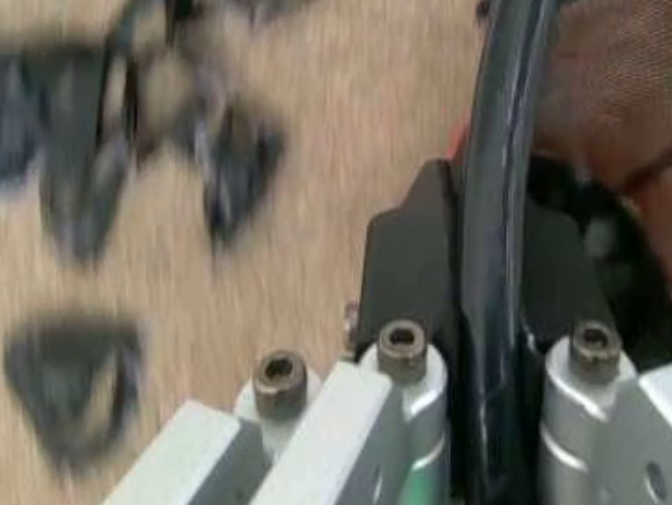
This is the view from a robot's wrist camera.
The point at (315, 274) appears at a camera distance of 34.6 cm.
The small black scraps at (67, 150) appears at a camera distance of 35.1 cm.
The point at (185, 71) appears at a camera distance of 35.6 cm.
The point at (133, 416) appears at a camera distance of 33.9 cm.
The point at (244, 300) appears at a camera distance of 34.5 cm.
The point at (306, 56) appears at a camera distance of 35.9 cm.
